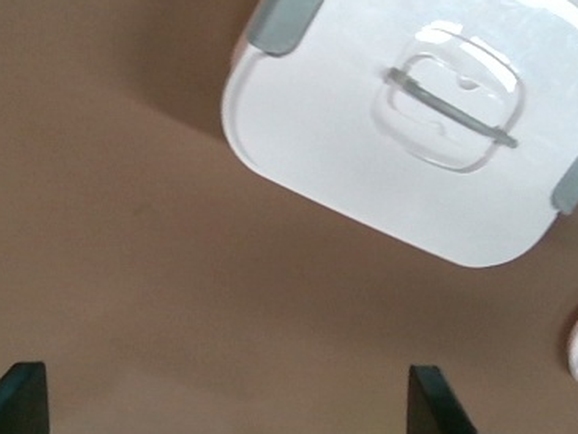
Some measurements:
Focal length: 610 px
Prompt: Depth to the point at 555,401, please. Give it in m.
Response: The camera is 0.927 meters from the point at 555,401.

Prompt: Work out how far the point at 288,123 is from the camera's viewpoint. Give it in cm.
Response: 45.9 centimeters from the camera.

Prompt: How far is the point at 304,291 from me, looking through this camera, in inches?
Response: Roughly 28.7 inches from the viewpoint.

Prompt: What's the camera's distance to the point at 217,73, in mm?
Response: About 582 millimeters.

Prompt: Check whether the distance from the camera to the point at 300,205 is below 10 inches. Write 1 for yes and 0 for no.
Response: 0

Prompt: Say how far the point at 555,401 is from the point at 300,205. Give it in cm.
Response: Roughly 53.3 centimeters.

